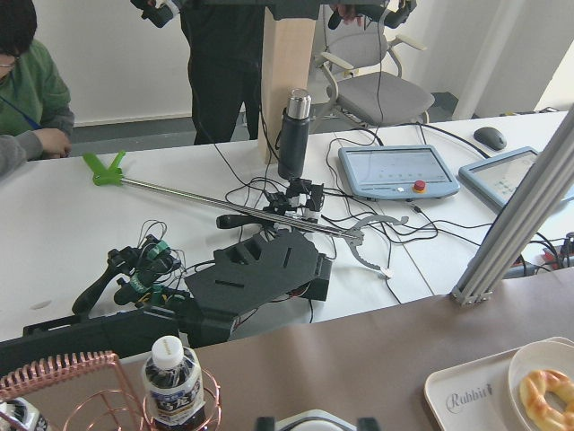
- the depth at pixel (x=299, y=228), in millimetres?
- Depth: 988 millimetres.
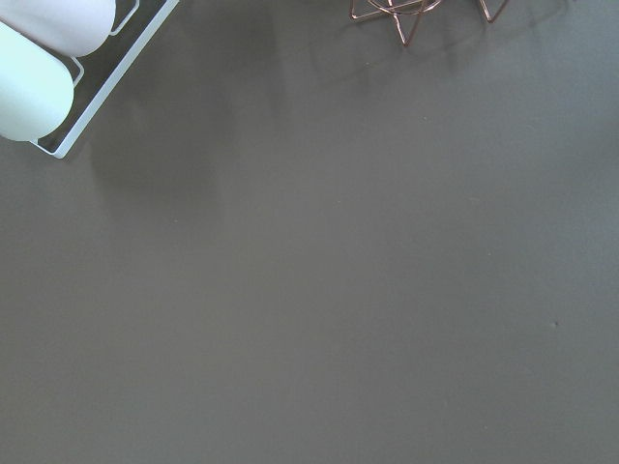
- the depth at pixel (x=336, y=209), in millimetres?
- Depth: 426 millimetres.
